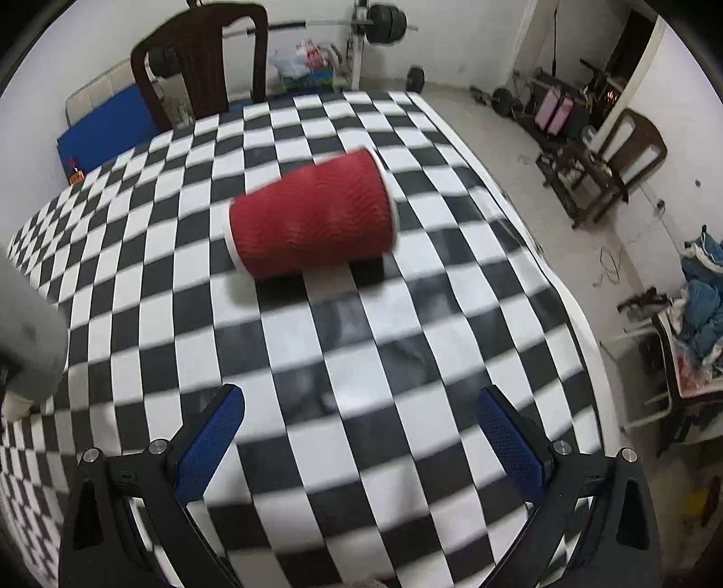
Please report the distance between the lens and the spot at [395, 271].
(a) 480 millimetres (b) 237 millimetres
b
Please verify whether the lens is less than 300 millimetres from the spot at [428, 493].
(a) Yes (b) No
a
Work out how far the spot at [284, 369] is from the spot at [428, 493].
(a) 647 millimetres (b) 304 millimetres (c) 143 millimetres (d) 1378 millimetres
c
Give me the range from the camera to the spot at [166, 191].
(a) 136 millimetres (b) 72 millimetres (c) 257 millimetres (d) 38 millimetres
c
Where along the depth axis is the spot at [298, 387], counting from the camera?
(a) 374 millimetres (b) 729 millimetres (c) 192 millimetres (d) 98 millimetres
c
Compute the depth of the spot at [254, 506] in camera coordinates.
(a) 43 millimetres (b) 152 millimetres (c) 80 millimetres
b
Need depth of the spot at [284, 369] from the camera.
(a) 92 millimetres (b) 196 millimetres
b
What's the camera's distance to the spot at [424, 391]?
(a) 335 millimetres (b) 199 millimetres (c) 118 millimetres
b
